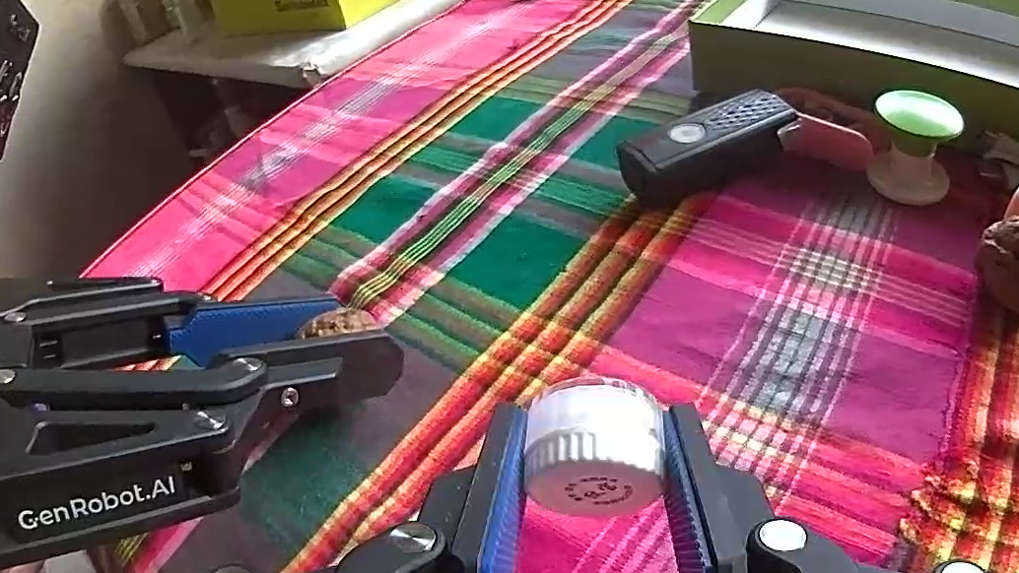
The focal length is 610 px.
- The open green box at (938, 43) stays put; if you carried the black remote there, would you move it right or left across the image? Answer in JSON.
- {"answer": "right"}
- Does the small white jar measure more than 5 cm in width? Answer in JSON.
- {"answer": false}
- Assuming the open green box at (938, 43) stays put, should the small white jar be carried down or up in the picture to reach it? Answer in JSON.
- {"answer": "up"}
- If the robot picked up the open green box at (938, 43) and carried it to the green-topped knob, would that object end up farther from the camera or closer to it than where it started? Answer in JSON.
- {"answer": "closer"}
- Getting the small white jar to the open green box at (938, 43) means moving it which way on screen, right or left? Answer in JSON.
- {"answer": "right"}
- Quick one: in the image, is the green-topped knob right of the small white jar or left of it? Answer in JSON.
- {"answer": "right"}
